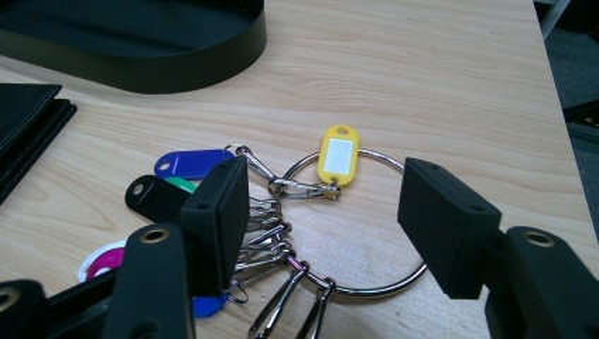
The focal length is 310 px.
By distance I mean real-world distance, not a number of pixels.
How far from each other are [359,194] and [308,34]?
0.182 m

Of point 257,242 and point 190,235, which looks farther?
point 257,242

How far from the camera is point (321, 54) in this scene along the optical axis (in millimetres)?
262

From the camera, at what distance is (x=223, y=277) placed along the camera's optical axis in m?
0.074

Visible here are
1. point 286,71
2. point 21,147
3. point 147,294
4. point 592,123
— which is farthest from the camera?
point 592,123

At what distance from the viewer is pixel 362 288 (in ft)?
0.443

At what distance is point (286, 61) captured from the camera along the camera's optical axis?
0.255 metres

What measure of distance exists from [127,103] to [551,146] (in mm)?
286

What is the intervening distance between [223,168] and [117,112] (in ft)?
0.537

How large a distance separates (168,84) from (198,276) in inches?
7.28

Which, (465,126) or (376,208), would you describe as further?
(465,126)

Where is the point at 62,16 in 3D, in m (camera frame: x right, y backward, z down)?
(-0.235, -0.304, -0.152)

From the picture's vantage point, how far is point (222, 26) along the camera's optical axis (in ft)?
0.948

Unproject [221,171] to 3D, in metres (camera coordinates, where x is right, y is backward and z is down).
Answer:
(-0.023, -0.091, 0.001)

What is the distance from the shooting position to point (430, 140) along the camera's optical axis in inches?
7.70

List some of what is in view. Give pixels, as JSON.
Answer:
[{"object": "key ring", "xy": [353, 233]}]

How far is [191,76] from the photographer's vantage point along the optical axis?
0.220m

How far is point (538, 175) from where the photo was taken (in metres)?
0.177
